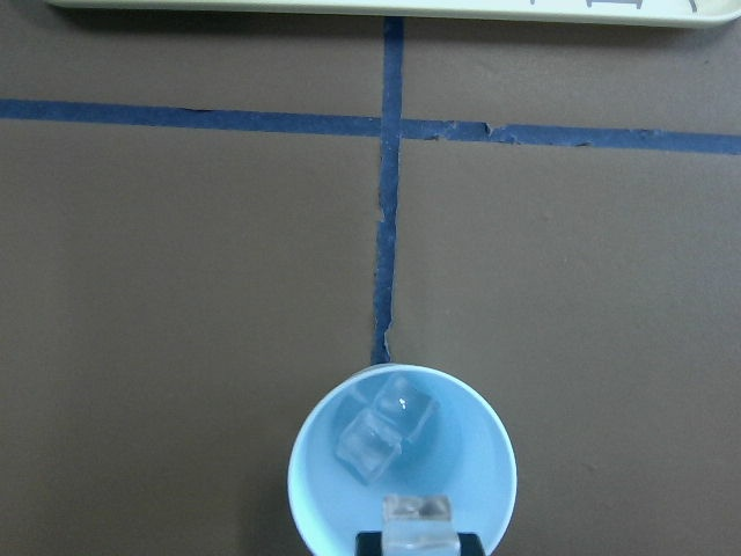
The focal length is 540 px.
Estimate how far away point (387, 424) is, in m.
0.252
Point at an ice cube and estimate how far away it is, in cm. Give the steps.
Pixel: (417, 514)
Edge pixels: (383, 525), (453, 525)
Span in pixels = 453 − 383 = 70 px
Real span ≈ 1.9 cm
Distance = focal length × real span / span in pixels = 540 × 1.9 / 70 = 14.7 cm
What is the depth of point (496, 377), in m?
0.264
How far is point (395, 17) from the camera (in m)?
0.268
